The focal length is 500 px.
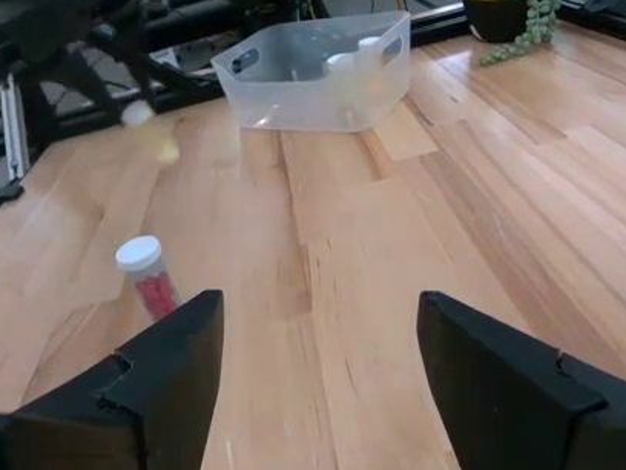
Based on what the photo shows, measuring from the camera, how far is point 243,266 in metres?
0.358

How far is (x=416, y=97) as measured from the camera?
1.782 ft

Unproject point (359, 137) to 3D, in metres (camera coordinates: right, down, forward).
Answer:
(0.045, -0.097, 0.494)

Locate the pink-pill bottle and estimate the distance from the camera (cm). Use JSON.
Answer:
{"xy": [144, 275], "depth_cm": 28.5}

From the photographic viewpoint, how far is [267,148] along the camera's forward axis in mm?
516

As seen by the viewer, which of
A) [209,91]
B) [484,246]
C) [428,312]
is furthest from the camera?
[209,91]

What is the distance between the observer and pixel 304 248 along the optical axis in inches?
14.18

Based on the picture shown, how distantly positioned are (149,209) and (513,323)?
1.087 feet

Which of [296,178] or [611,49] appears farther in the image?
[611,49]

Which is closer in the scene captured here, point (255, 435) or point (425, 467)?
point (425, 467)

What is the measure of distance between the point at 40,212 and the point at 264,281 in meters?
0.313

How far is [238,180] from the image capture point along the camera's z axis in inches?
18.49

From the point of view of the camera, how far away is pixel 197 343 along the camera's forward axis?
0.259ft

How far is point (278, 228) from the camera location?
38.8 centimetres

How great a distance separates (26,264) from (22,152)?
27.3cm

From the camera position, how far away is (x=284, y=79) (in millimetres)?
662

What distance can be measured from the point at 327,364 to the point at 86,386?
0.712 ft

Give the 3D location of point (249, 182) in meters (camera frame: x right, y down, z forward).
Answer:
(-0.061, -0.050, 0.462)
